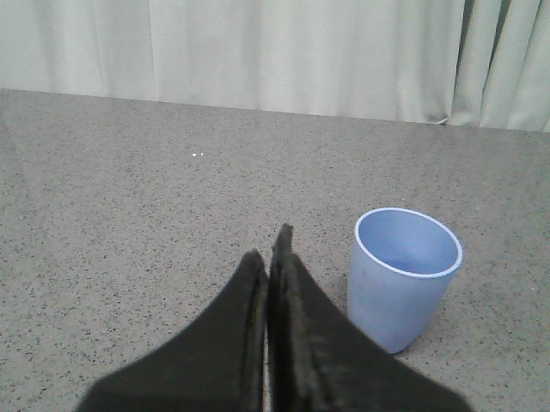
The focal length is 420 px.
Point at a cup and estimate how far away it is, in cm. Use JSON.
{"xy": [406, 255], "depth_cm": 36.8}
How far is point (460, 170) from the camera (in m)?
0.63
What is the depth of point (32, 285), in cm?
39.2
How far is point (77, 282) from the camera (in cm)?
39.9
